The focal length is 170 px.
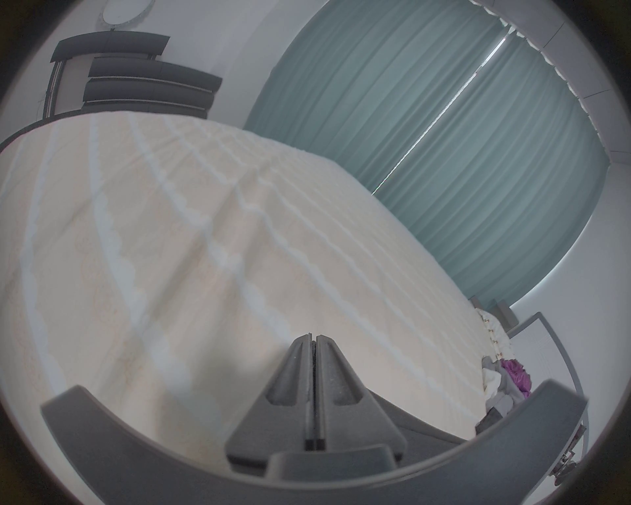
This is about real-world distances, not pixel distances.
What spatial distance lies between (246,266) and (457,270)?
1.687 metres

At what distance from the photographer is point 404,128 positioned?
107.8cm

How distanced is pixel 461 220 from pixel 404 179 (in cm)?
57.6

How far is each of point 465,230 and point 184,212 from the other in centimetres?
164.9

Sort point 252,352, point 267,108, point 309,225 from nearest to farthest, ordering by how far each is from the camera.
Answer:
point 252,352
point 309,225
point 267,108

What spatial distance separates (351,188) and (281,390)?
0.780 metres

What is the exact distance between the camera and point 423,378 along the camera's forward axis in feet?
0.574

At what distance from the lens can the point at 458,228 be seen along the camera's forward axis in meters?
1.112

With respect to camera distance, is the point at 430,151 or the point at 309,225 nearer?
the point at 309,225

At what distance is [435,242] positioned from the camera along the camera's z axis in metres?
1.230

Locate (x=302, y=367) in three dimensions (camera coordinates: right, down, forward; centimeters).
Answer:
(-0.5, 5.0, 6.6)

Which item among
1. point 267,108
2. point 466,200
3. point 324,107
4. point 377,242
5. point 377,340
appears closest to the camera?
point 377,340

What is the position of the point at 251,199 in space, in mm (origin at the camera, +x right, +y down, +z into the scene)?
(-86, -72, 216)

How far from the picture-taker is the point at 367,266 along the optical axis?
28.6 centimetres

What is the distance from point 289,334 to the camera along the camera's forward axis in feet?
0.418

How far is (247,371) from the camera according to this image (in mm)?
92

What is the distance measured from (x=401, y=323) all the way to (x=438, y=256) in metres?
1.375

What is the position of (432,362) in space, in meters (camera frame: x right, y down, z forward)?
(0.190, 0.177, 0.211)

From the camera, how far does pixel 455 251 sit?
1.177 m

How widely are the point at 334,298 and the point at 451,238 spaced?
4.836 ft

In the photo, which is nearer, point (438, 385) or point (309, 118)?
point (438, 385)

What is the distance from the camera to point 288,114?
1525 mm

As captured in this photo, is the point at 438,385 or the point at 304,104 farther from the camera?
the point at 304,104
